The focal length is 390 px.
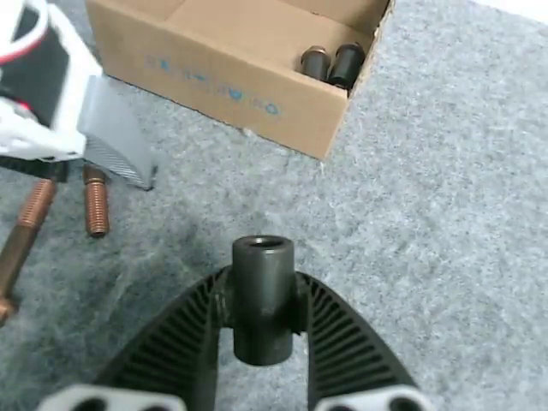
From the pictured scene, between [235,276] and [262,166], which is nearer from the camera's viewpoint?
[235,276]

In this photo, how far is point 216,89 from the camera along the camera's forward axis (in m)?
0.219

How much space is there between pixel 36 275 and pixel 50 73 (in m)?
0.095

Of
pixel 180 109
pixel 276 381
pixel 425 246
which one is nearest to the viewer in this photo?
pixel 276 381

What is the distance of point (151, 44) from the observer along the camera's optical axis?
0.210 metres

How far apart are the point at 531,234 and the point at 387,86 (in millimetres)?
137

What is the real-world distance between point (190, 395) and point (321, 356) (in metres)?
0.029

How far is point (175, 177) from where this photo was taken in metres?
0.213

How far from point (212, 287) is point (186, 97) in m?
0.156

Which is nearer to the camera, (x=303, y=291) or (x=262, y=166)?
(x=303, y=291)

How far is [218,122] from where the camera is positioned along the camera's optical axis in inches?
9.44

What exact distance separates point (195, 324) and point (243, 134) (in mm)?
158

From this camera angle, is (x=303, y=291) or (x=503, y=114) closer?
(x=303, y=291)

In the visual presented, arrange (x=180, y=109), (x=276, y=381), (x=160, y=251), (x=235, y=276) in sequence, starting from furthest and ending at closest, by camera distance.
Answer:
(x=180, y=109) → (x=160, y=251) → (x=276, y=381) → (x=235, y=276)

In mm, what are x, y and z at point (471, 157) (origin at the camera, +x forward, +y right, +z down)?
(255, 123, -32)

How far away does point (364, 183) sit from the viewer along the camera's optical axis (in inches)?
9.06

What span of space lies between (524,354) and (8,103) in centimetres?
23.3

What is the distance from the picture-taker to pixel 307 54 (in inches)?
10.13

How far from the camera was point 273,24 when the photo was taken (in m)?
0.301

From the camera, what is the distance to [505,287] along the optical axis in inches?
8.08

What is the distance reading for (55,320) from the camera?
16.4 centimetres

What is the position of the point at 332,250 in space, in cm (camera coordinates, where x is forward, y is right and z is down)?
(20.2, 2.5, 2.3)

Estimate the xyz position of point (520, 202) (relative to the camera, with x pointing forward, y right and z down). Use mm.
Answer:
(240, 146, -2)
